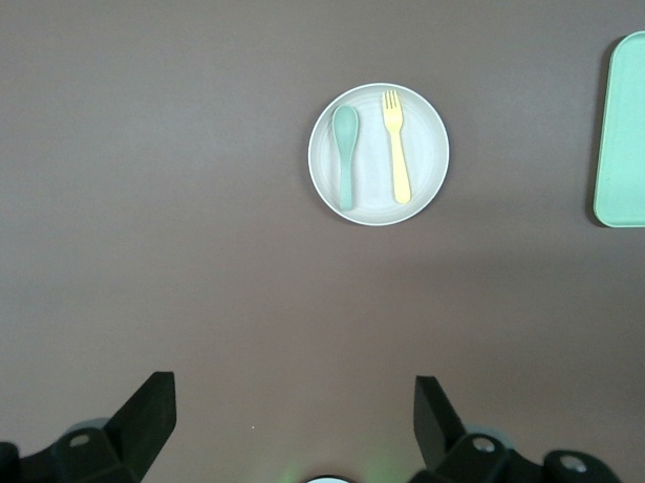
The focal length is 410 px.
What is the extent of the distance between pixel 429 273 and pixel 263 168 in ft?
0.98

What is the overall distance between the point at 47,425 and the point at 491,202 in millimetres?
840

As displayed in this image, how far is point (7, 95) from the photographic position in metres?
0.61

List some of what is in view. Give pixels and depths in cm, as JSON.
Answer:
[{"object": "plate", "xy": [369, 157], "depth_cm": 60.1}]

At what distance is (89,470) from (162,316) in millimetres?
612

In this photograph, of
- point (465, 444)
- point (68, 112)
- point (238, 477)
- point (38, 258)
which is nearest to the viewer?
point (465, 444)

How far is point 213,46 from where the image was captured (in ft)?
1.91

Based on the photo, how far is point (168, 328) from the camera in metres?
0.67

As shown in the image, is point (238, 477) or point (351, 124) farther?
point (238, 477)

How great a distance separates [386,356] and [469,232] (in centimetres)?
23.7

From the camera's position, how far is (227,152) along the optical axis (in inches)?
23.95

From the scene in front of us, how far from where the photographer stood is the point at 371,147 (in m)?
0.60

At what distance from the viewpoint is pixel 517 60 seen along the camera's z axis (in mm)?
567

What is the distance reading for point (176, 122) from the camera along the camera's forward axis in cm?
60.3

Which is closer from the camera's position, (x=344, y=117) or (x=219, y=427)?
(x=344, y=117)

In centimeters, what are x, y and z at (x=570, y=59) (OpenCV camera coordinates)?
(34.4, -25.4, 56.3)

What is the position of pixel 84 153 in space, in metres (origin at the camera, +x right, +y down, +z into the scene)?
(-0.365, -0.135, 0.617)

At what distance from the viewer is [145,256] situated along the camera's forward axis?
25.35 inches
